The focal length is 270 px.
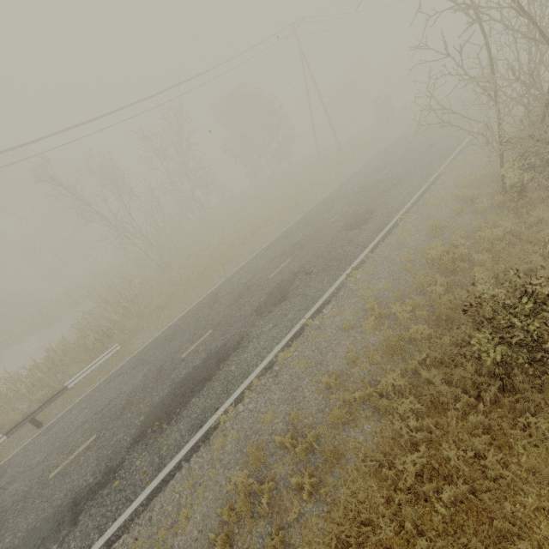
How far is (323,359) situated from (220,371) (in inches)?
138

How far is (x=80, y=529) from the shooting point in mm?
6699

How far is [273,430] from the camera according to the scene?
268 inches

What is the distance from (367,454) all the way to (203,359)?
6.31 m

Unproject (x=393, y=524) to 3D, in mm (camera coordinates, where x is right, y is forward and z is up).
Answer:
(1887, 4359, -3971)

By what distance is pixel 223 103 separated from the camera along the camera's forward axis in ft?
106

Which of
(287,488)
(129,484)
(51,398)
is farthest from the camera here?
(51,398)

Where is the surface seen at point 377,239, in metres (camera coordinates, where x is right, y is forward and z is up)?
(4.35, 11.65, 1.47)

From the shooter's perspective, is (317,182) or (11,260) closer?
(317,182)

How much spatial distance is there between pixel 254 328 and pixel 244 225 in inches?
551

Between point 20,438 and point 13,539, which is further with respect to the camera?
point 20,438

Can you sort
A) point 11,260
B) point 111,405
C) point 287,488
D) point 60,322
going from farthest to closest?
point 11,260 → point 60,322 → point 111,405 → point 287,488

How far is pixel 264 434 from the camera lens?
22.3 ft

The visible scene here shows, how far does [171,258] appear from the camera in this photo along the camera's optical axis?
2447cm

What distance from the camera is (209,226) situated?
28.0 meters

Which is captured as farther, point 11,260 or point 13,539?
point 11,260

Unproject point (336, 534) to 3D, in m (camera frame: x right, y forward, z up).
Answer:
(1.09, 4.80, -4.56)

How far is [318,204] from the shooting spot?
1867 centimetres

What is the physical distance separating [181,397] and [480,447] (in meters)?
7.85

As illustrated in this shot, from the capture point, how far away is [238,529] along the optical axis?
5.40 metres
